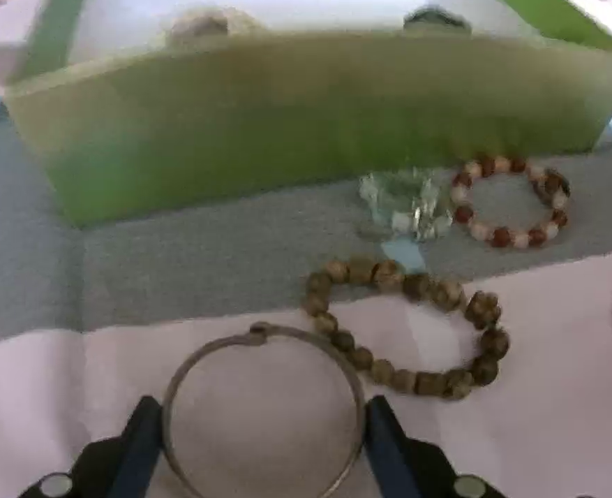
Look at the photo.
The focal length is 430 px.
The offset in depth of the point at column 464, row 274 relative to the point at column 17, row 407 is 4.5 cm.
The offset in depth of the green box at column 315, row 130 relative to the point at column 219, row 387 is 2.4 cm.
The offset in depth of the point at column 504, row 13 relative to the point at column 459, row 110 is 8.2 cm.
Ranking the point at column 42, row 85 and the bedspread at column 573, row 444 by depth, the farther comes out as the bedspread at column 573, row 444.
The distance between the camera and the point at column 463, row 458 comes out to 12.1 cm.
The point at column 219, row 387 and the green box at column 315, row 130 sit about 9.6 cm from each other.
